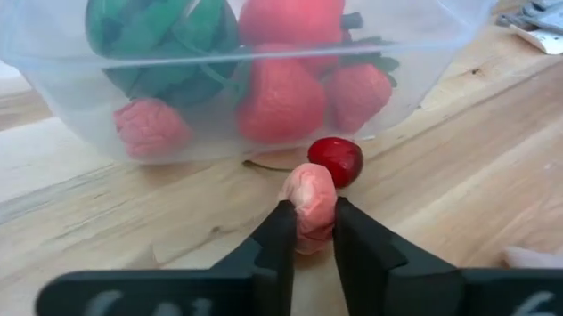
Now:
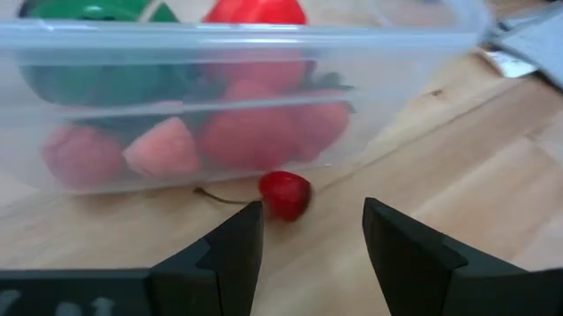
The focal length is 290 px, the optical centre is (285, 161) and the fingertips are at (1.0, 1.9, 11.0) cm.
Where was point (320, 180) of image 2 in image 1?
[366, 150]
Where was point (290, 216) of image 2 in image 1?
[341, 180]
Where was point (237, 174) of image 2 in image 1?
[282, 146]
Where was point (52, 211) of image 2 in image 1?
[120, 179]
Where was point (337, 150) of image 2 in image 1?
[378, 123]
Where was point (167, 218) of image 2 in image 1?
[221, 186]
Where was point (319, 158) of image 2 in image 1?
[362, 129]
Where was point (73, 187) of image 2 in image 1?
[141, 157]
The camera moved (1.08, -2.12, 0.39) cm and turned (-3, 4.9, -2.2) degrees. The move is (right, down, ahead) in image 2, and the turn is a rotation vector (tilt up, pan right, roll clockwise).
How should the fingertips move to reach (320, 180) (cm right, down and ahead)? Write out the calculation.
In image 1: (366, 150)
Lens distortion: small
With the camera's turn undone = (366, 150) rotated by (3, -4.9, 2.2) degrees = (341, 138)
Shift in y = 138 − 180 = -42 px
Pixels from centre = 138 − 161 = -23 px
Depth = (focal length × move down − pixels from centre × move ahead) / shift = (290 × (-2.12) − (-23) × 0.39) / (-42) = (-614.8 − (-8.97)) / (-42) = -605.83 / (-42) = 14.4 cm
Right of the camera = (x − centre x) × depth / focal length = (320 − 285) × 14.4 / 290 = 1.7 cm
Down from the camera = (y − centre y) × depth / focal length = (180 − 161) × 14.4 / 290 = 0.9 cm
From the fingertips = (right, down, depth) − fingertips = (1.7, 0.9, 14.4) − (1.0, 1.9, 11.0) = (0.7, -1.0, 3.4) cm
If I closed now, would that point be between the fingertips? no
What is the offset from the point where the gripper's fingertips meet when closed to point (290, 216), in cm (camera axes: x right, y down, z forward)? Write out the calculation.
In image 1: (341, 180)
Lens distortion: small
With the camera's turn undone = (341, 180) rotated by (3, -4.9, 2.2) degrees = (315, 166)
Shift in y = 166 − 216 = -50 px
Pixels from centre = 166 − 161 = 5 px
Depth = (focal length × move down − pixels from centre × move ahead) / shift = (290 × (-2.12) − 5 × 0.39) / (-50) = (-614.8 − 1.95) / (-50) = -616.75 / (-50) = 12.3 cm
Right of the camera = (x − centre x) × depth / focal length = (290 − 285) × 12.3 / 290 = 0.2 cm
Down from the camera = (y − centre y) × depth / focal length = (216 − 161) × 12.3 / 290 = 2.3 cm
From the fingertips = (right, down, depth) − fingertips = (0.2, 2.3, 12.3) − (1.0, 1.9, 11.0) = (-0.8, 0.4, 1.3) cm
If I closed now, would that point be between the fingertips? maybe
